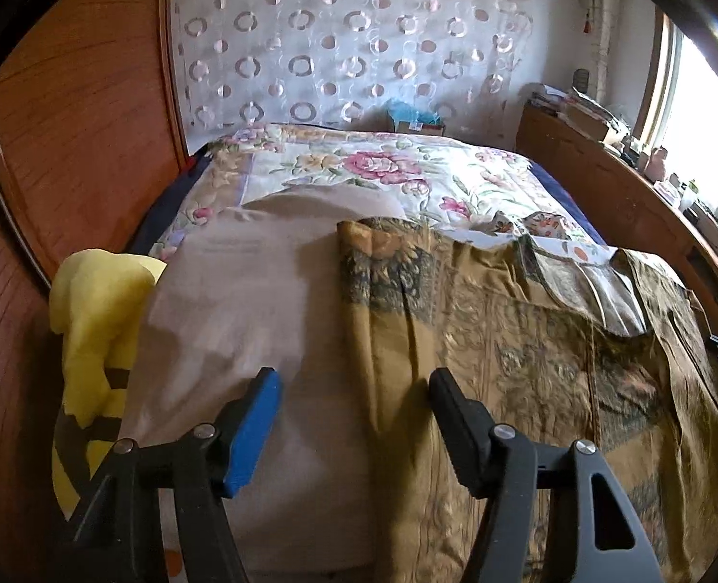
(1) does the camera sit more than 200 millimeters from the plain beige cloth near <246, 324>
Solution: No.
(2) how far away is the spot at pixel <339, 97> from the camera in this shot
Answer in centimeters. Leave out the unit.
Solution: 153.5
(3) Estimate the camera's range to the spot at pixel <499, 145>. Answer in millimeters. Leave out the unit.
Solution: 1811
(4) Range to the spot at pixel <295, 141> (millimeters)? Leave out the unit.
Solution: 991
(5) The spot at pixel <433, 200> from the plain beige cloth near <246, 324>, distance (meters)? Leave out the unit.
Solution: 0.754
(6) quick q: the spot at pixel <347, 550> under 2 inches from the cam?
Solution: No.
